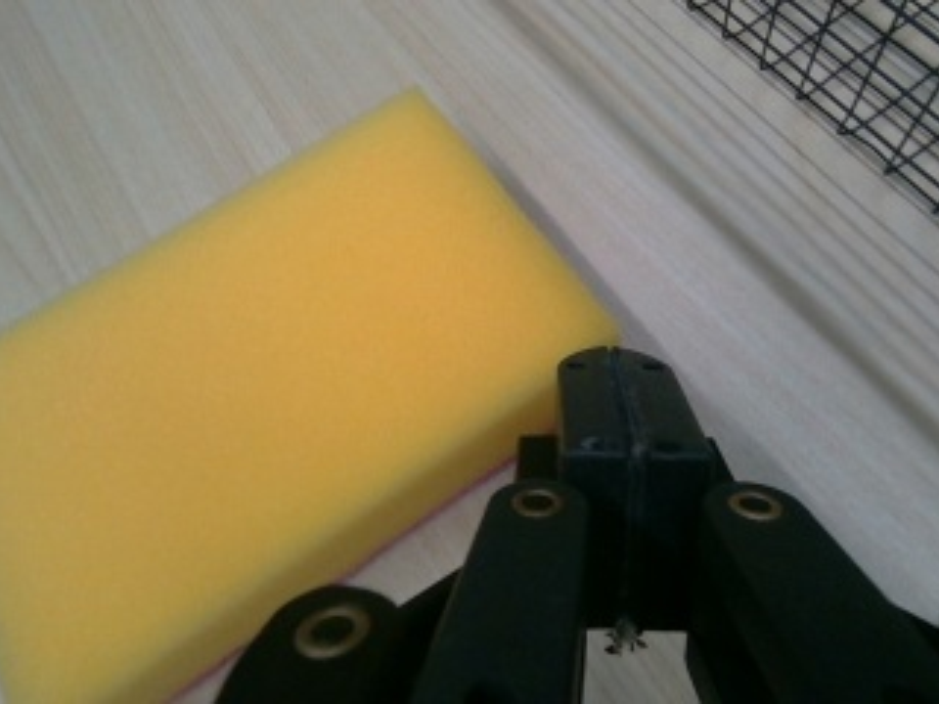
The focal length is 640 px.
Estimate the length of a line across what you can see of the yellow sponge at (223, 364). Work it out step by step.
Physical size ≈ 7.5 cm
Opposite edges: (153, 246), (345, 569)
Size in pixels = sqrt((345 - 153)^2 + (569 - 246)^2) = 376 px
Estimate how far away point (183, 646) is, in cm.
10.1
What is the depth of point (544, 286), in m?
0.115
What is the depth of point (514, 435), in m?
0.096
